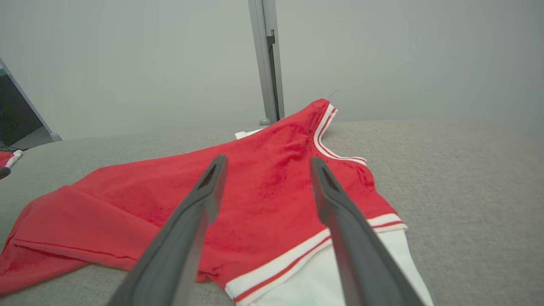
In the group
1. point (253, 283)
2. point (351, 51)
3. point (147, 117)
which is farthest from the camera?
point (147, 117)

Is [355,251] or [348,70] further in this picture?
[348,70]

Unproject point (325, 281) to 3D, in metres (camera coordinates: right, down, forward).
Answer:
(0.040, 0.096, 0.150)

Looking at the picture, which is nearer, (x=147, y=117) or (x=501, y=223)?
(x=501, y=223)

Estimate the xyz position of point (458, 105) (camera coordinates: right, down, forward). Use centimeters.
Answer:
(52.7, -12.9, 56.8)

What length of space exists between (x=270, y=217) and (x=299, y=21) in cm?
51.3

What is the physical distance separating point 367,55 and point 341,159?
0.418 m

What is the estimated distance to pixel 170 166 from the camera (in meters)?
0.240

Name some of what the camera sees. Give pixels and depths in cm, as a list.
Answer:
- garment [263, 191]: 21.4 cm

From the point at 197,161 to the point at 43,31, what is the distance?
0.849 meters

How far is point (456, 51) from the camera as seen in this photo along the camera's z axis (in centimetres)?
49.7

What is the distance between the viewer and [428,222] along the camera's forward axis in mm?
184

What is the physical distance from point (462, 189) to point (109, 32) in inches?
34.73

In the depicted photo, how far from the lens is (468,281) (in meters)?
0.141

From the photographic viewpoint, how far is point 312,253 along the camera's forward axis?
16.4 cm

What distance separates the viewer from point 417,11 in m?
0.468

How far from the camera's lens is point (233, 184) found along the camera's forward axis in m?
0.220

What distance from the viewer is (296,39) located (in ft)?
1.783
